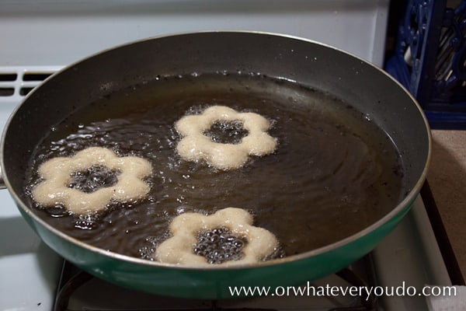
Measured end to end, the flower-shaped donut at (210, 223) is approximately 3.3 in.
